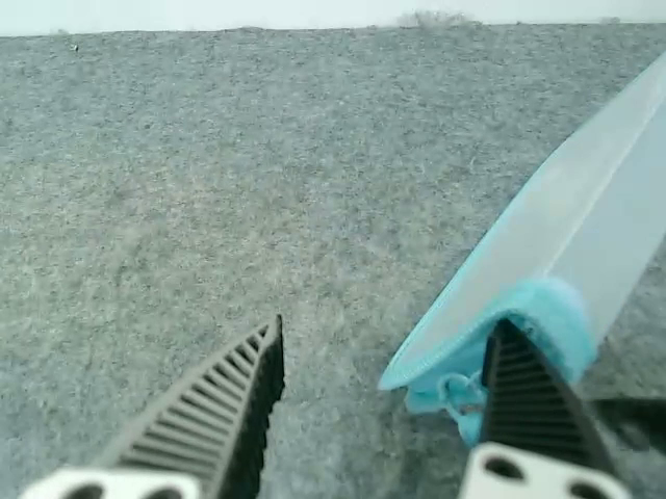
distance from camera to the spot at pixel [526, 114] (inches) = 12.5
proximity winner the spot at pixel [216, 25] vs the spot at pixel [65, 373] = spot at pixel [65, 373]
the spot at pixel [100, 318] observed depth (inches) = 9.7
